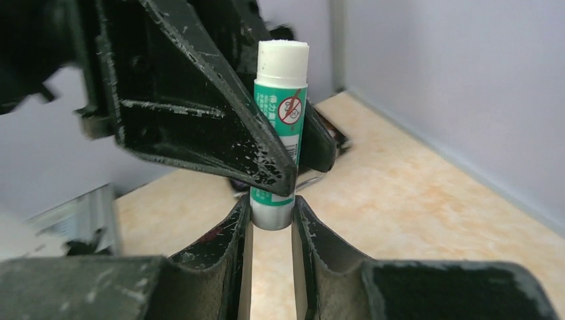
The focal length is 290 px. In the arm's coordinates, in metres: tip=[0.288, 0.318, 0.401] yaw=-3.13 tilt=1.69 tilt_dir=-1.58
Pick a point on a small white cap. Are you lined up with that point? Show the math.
Small white cap: pixel (283, 53)
Spot straight below the gripper: (275, 201)
Gap right in the picture ≈ 0.014 m
Gap up in the picture ≈ -0.003 m
Picture right, in the arm's axes = (cos(yaw), sin(yaw)) = (cos(-3.13), sin(-3.13)) = (-1.000, -0.012)
Picture up, in the arm's axes = (-sin(yaw), cos(yaw)) = (0.012, -1.000)
Move = gap right × picture right + gap up × picture up = 0.014 × (-1.000, -0.012) + (-0.003) × (0.012, -1.000) = (-0.014, 0.003) m
New position = tip + move = (0.288, 0.318) + (-0.014, 0.003) = (0.274, 0.321) m
Distance to move = √((-0.014)² + 0.003²) = 0.014 m
Lined up (within 0.02 m)? 0.014 < 0.02, so yes
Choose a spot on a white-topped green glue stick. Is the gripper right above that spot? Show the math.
White-topped green glue stick: pixel (281, 86)
Spot straight below the gripper: (275, 201)
Gap right in the picture ≈ 0.013 m
Gap up in the picture ≈ -0.008 m (as if seen from straight overhead; perspective puts the point's pixel above the landing spot)
Picture right, in the arm's axes = (cos(yaw), sin(yaw)) = (cos(-3.13), sin(-3.13)) = (-1.000, -0.012)
Picture up, in the arm's axes = (-sin(yaw), cos(yaw)) = (0.012, -1.000)
Move = gap right × picture right + gap up × picture up = 0.013 × (-1.000, -0.012) + (-0.008) × (0.012, -1.000) = (-0.013, 0.008) m
New position = tip + move = (0.288, 0.318) + (-0.013, 0.008) = (0.275, 0.326) m
Distance to move = √((-0.013)² + 0.008²) = 0.015 m
Lined up (within 0.02 m)? 0.015 < 0.02, so yes
